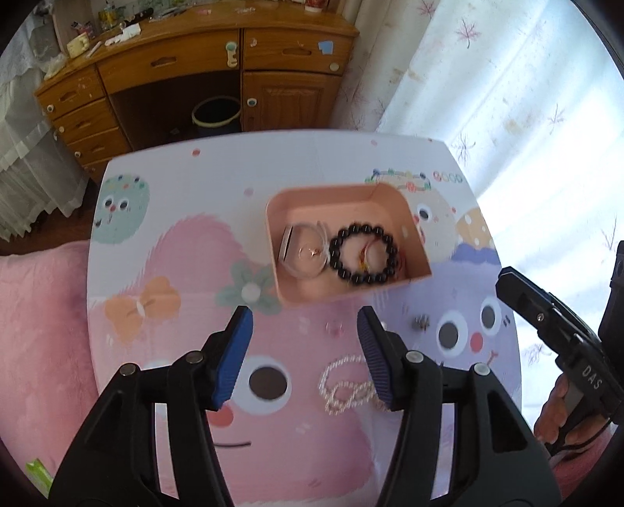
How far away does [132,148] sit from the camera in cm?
77.3

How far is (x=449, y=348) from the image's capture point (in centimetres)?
27.3

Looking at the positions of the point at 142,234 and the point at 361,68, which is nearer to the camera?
the point at 142,234

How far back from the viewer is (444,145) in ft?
1.433

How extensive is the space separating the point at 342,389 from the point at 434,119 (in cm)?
55.8

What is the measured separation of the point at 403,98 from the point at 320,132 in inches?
9.47

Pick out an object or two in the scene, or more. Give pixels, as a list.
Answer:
- clear round case (308, 254)
- open box (413, 218)
- black bead bracelet (364, 254)
- pearl-like chain (347, 386)
- coloured bead bracelet (398, 180)

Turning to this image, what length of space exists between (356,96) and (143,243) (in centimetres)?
71.0

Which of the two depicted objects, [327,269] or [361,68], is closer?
[327,269]

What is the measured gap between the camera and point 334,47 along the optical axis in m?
0.553

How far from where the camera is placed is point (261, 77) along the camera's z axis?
634mm

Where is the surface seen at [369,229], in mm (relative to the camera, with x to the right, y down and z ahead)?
(80, -20, 298)

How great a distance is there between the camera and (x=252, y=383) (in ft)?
0.741

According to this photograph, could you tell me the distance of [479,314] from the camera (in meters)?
0.300

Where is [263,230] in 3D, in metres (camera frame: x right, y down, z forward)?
(-0.052, -0.018, 0.292)

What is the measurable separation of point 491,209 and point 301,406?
46.4 centimetres

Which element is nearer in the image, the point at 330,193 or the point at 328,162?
the point at 330,193

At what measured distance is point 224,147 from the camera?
331mm
